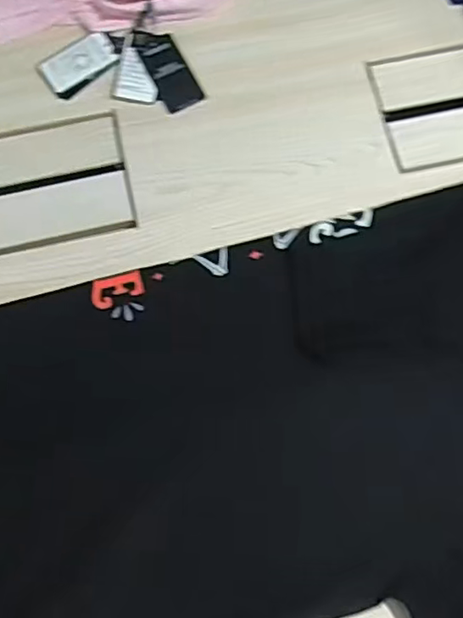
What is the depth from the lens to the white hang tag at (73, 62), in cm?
71.8
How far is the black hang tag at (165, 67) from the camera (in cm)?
71.8
